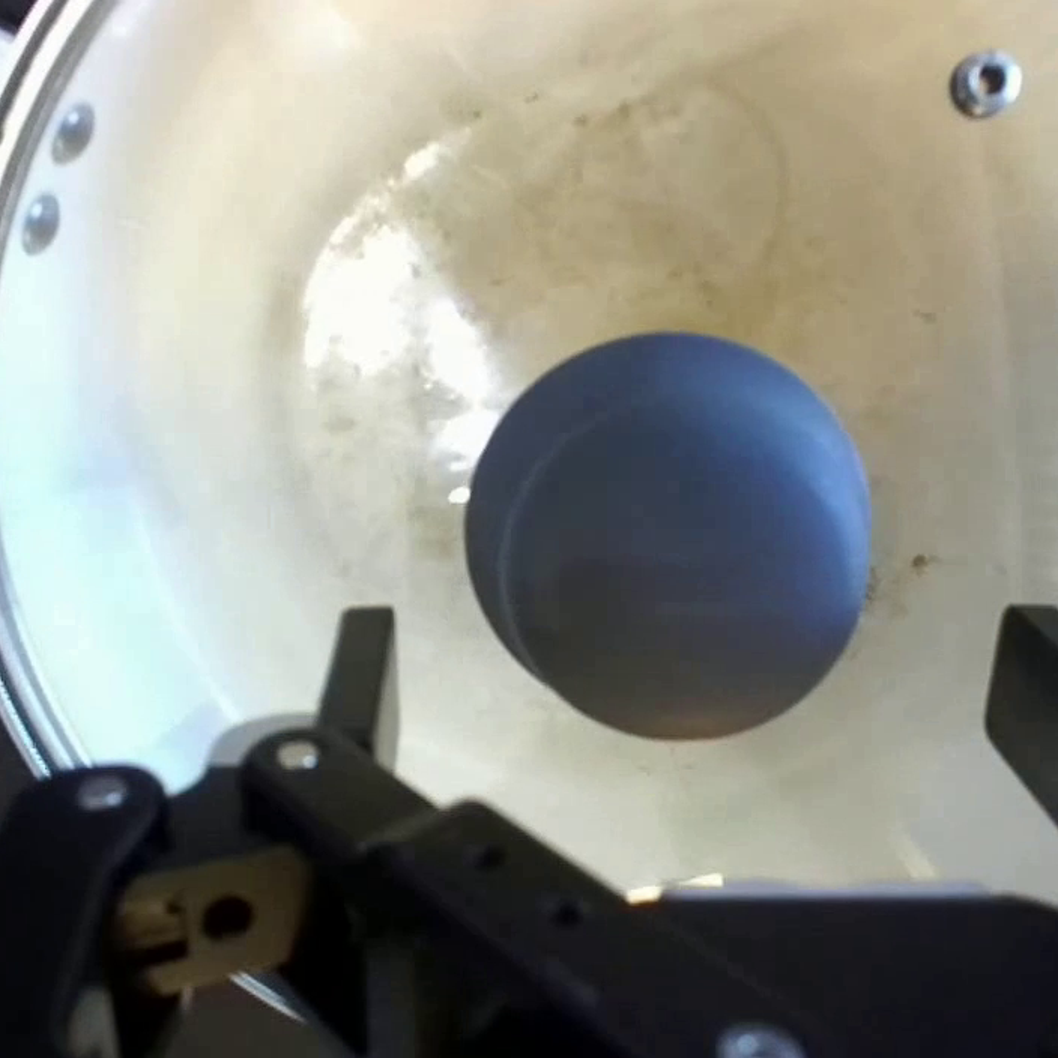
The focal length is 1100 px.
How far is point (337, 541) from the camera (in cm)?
28.2
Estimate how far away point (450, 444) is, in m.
0.276
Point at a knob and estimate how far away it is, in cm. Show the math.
Position in the image: (668, 534)
Edges: (668, 332), (668, 740)
Apparent span = 740 - 332 = 408 px
Actual span ≈ 6.5 cm
Distance from the camera = focal length × actual span / apparent span = 1100 × 6.5 / 408 = 17.5 cm
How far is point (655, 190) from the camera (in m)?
0.259
